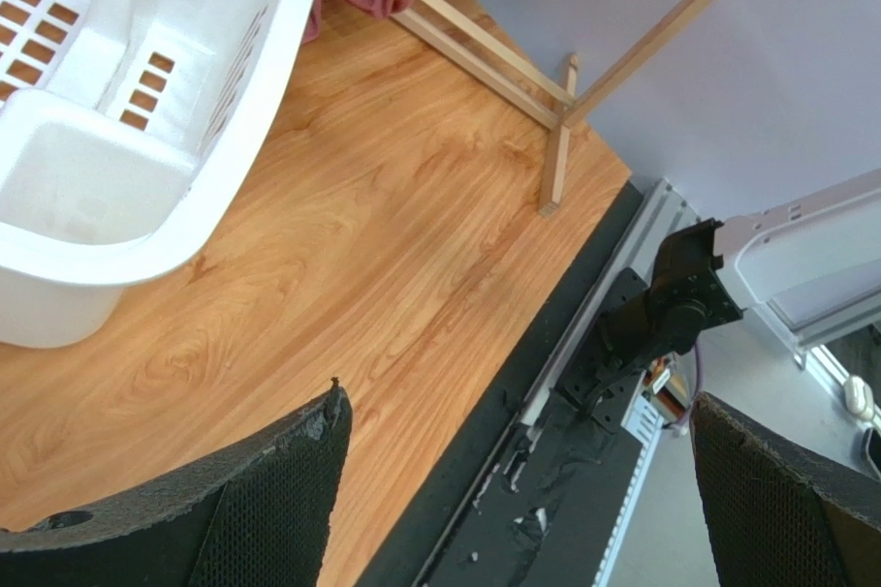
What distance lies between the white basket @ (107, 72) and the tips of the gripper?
About 38.1 centimetres straight-line.
